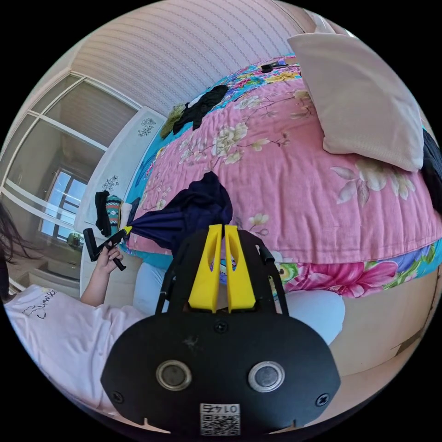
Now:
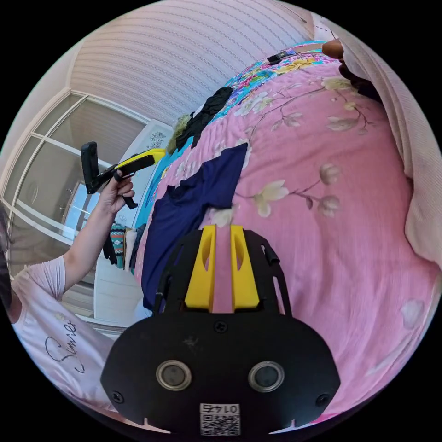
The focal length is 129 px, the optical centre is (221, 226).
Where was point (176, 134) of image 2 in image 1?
[170, 120]
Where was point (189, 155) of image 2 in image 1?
[193, 134]
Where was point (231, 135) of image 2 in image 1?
[233, 120]
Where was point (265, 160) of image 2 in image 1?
[256, 132]
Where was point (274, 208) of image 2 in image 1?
[262, 148]
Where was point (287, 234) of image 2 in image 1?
[269, 155]
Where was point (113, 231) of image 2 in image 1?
[109, 202]
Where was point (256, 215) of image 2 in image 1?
[254, 152]
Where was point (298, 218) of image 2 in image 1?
[274, 150]
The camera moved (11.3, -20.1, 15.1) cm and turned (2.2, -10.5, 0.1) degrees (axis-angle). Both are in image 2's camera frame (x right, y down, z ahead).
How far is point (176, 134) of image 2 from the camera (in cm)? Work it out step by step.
In image 1: (170, 120)
Lens distortion: too large to triangulate
Estimated depth ≈ 115.2 cm
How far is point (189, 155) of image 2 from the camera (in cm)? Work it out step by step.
In image 1: (193, 134)
Lens distortion: too large to triangulate
Estimated depth ≈ 60.0 cm
